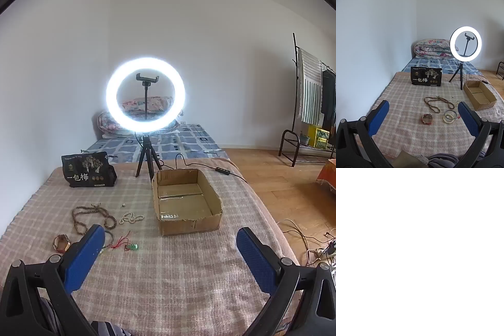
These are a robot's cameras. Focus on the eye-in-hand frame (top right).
Can you estimate how wide the black printed bag at x=426, y=77 actually is (centimeters)? Round it. Digits only. 14
distance the black printed bag at x=426, y=77 and the empty cardboard box at x=479, y=95
[centimeters] Round it. Digits only. 44
Measure longest side of the black printed bag at x=426, y=77. [centimeters] Round it. Digits only. 24
Tell me which of the black printed bag at x=426, y=77 and the folded quilt at x=433, y=49 sits nearer to the lens. black printed bag
How much is the distance from the plaid blanket at x=401, y=95 to the folded quilt at x=433, y=49 (centimeters)? Round it. Digits only. 102
